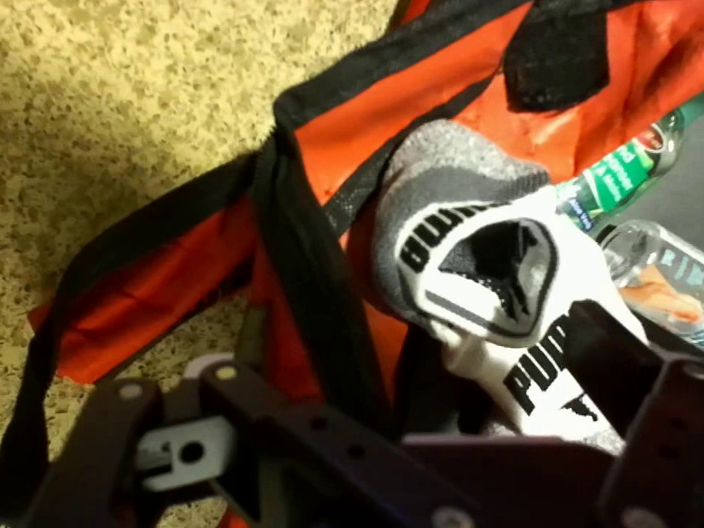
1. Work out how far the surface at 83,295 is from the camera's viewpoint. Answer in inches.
Somewhere near 8.0in.
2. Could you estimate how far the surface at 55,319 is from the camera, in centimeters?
Roughly 19.1cm.
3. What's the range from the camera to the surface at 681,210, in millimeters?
Its depth is about 256mm.
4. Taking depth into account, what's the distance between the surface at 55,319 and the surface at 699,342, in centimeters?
25.8cm or so.
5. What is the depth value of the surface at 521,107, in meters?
0.207m, roughly.
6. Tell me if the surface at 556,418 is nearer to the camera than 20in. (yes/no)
yes
